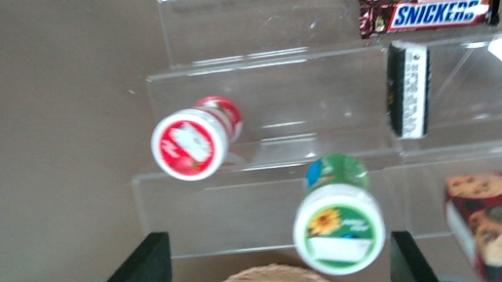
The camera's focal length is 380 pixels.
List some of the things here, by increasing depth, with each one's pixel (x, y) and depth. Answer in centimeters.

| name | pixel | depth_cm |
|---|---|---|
| green white bottle | [339, 228] | 22.8 |
| red white bottle | [191, 143] | 28.5 |
| small black box | [408, 63] | 29.4 |

